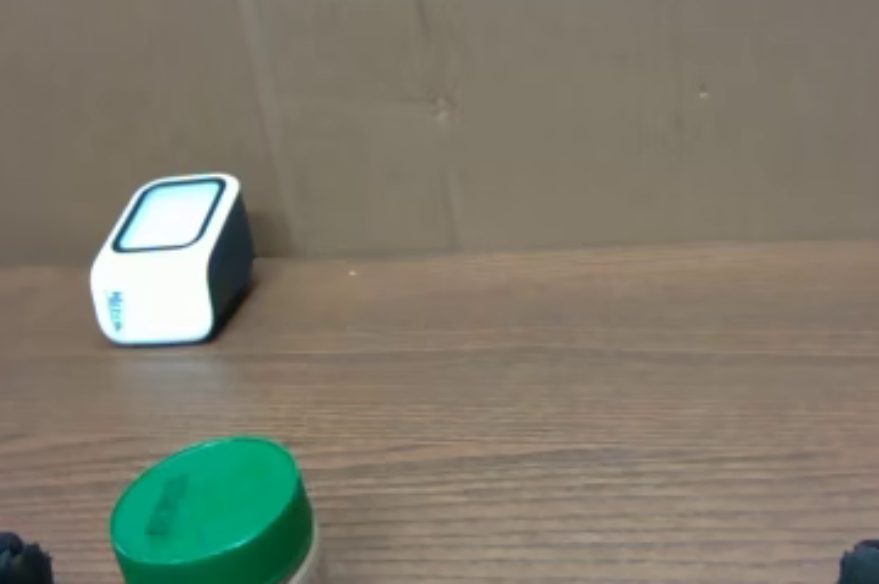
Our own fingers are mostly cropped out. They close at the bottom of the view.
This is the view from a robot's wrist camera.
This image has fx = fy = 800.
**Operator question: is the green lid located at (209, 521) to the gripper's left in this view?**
Yes

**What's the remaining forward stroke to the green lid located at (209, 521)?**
Close to 13.5 cm.

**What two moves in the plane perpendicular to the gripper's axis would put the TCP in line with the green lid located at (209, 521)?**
Move 8.3 cm left and 10.9 cm down.

